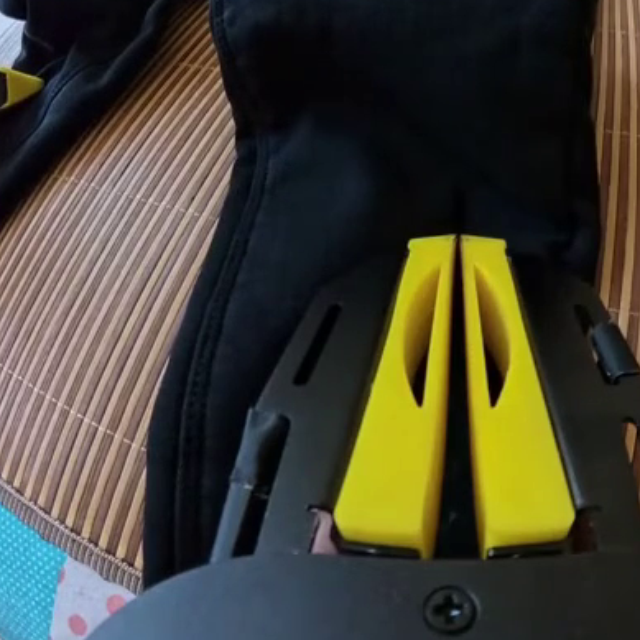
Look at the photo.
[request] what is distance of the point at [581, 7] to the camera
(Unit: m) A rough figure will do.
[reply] I'd say 0.15 m.
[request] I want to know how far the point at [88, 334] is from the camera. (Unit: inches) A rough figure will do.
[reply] Around 9 in.
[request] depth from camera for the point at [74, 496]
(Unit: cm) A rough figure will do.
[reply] It's roughly 20 cm from the lens.
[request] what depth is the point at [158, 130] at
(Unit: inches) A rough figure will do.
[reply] It's 11 in away.
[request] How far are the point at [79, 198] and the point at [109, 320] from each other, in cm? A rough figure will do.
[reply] Roughly 9 cm.
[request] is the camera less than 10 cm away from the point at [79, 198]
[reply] no
